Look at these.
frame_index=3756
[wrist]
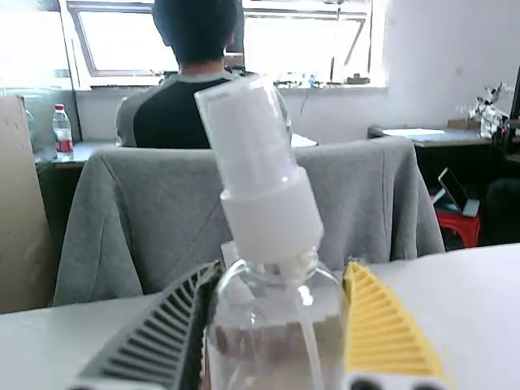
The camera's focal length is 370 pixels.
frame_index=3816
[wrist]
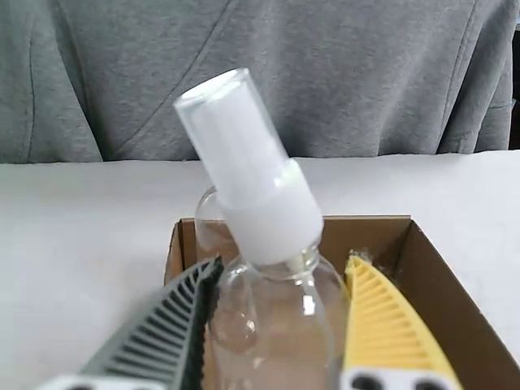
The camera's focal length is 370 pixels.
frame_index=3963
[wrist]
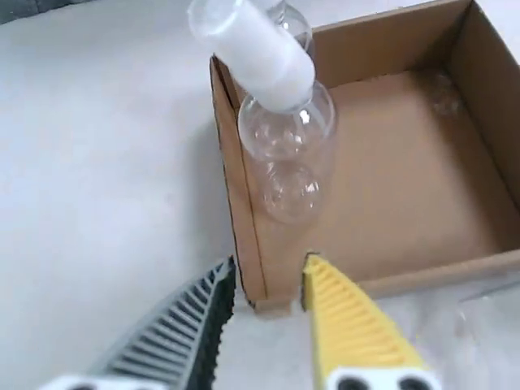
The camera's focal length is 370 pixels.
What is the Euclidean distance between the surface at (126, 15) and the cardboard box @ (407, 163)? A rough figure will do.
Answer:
1 ft.
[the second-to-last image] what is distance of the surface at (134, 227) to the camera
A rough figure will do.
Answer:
1 ft.
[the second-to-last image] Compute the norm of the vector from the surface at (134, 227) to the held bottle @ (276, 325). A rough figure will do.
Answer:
1 ft.
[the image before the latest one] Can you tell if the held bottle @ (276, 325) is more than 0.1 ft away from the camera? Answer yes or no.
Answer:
Yes.
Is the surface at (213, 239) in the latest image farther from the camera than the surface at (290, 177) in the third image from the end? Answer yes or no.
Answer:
Yes.
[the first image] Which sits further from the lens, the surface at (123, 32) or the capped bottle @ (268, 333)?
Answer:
The surface at (123, 32).
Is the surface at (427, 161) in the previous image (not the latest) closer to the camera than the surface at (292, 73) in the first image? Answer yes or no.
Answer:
Yes.
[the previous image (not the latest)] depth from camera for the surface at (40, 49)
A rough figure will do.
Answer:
1 ft.
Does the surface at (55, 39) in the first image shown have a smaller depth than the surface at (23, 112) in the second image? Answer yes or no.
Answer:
No.
